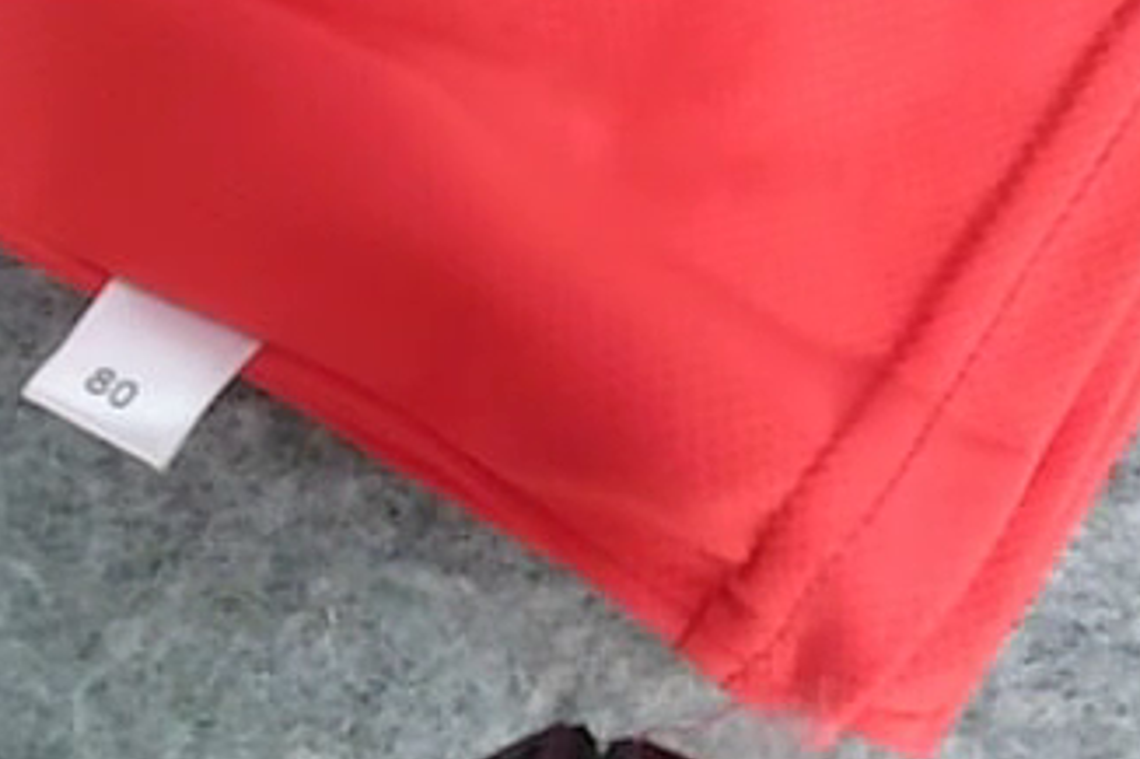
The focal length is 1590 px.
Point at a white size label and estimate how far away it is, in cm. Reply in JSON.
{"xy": [138, 365], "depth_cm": 16.4}
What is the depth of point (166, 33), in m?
0.165
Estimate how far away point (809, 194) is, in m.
0.168
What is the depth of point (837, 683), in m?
0.161
